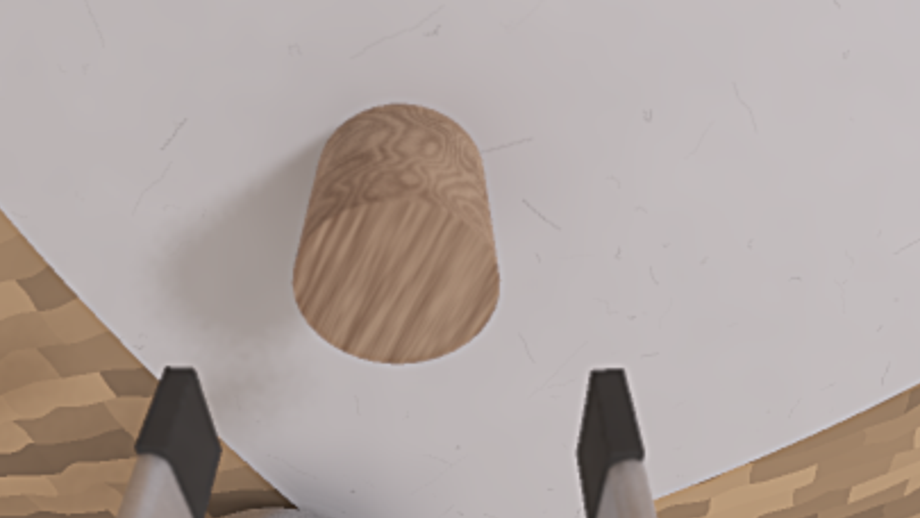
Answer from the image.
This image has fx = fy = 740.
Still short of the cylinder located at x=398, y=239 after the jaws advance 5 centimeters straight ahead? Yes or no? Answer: No
